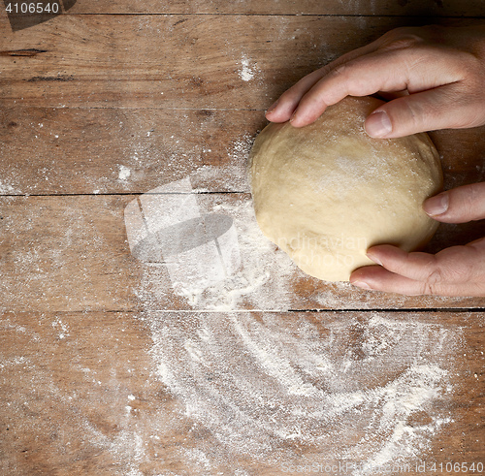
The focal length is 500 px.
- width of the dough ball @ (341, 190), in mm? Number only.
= 150
